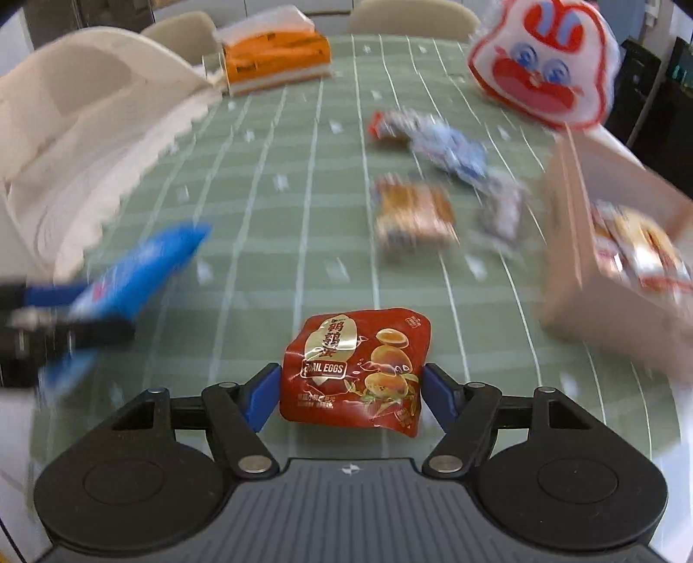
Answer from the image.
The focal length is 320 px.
- What is the distance between the surface at column 453, row 108 and the surface at column 238, row 120, measured point to point, in meters? A rough figure will do.
= 0.28
- Please estimate how far the surface at column 488, row 97 lies from the surface at column 239, row 215. In meters, please. A rough figure will do.
= 0.39
- Distance, the surface at column 265, row 26 to the surface at column 247, row 439, in meters? A rough figure will do.
= 0.51
- What's the range from the camera to the surface at column 239, row 215, in meters? A rough figure will do.
= 0.25
- Is the surface at column 265, row 26 nearer the camera than the surface at column 307, row 170, or is it the reverse?
= surface at column 307, row 170
- What's the depth of the surface at column 238, row 120 in this frame, in meters? A rough figure will do.
= 0.35
- The surface at column 247, row 439 — depth, in meters? A rough figure will do.
= 0.06
- Is the surface at column 453, row 108 less than 0.5 meters out from the lens?
= Yes.
